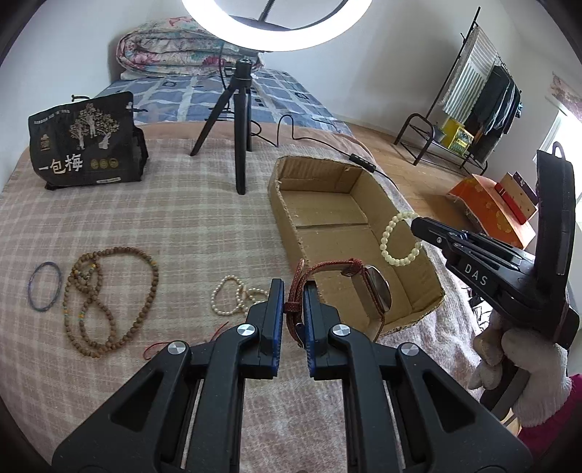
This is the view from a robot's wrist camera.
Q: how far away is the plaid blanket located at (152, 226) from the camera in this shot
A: 25.0 centimeters
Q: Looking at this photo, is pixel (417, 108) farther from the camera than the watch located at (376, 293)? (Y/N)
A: Y
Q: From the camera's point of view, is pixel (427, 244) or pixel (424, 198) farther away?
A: pixel (424, 198)
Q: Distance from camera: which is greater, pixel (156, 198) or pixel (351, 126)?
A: pixel (351, 126)
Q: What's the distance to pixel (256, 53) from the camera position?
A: 22.9 centimeters
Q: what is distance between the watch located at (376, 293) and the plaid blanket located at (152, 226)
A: 26.6 centimeters
